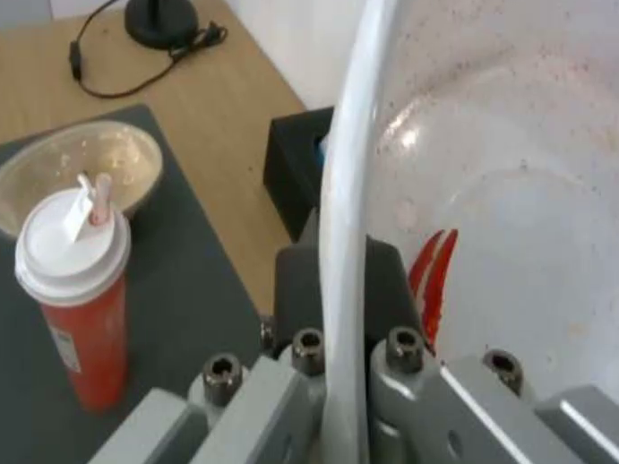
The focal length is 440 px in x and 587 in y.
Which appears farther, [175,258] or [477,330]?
[175,258]

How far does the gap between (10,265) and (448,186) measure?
57.2 cm

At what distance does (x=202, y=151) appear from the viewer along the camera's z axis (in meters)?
0.73

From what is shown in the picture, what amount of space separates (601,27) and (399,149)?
0.287 ft

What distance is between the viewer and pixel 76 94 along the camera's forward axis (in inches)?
28.78

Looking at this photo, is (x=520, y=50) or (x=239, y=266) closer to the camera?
(x=520, y=50)

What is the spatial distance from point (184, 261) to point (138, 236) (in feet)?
0.24

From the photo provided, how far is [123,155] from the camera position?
61.4 centimetres

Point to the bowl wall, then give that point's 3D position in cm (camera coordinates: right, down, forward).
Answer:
(559, 184), at (10.6, -1.5, 18.9)

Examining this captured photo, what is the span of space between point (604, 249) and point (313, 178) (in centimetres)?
45.2

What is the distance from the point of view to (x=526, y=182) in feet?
0.62

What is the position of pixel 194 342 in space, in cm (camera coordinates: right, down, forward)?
(-14.7, 10.6, 54.7)

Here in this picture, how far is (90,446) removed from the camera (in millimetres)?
455

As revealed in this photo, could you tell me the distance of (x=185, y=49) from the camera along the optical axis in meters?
0.86

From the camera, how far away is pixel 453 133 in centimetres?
18.1

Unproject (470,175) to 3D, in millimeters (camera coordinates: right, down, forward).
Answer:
(67, -18, 184)

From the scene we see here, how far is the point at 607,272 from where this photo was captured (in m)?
0.19

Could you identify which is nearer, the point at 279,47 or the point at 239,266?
the point at 239,266
